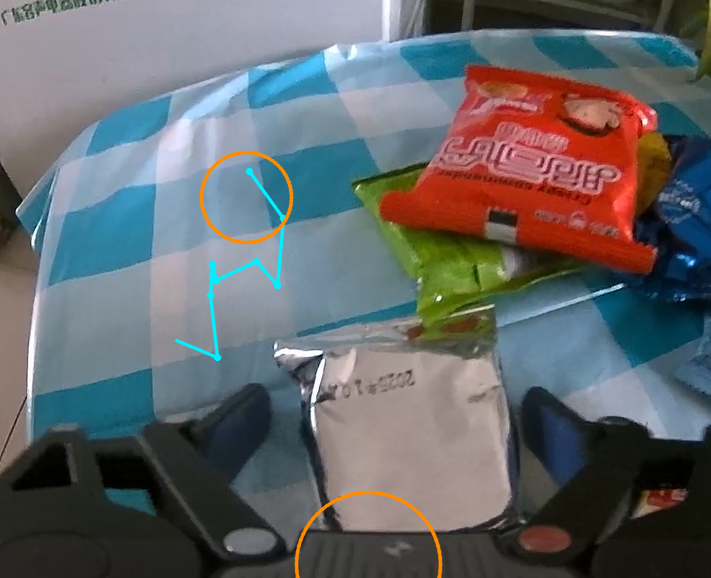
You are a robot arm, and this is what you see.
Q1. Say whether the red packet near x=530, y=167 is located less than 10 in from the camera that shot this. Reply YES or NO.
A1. YES

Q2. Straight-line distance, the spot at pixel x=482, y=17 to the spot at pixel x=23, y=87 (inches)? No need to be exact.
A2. 22 in

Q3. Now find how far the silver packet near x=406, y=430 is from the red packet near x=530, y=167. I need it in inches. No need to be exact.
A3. 4 in

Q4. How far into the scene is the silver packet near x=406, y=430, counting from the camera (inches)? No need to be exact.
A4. 5 in

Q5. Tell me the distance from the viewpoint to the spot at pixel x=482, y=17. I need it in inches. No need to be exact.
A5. 22 in

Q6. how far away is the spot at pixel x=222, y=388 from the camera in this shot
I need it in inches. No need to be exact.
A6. 7 in

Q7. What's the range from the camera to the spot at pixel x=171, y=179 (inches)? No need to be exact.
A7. 10 in

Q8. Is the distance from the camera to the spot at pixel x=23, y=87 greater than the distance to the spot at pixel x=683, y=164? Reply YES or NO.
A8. YES

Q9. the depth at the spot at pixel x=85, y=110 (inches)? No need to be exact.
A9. 17 in

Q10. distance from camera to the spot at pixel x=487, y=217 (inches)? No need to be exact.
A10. 6 in

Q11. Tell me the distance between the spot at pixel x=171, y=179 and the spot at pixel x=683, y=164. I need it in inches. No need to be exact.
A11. 9 in

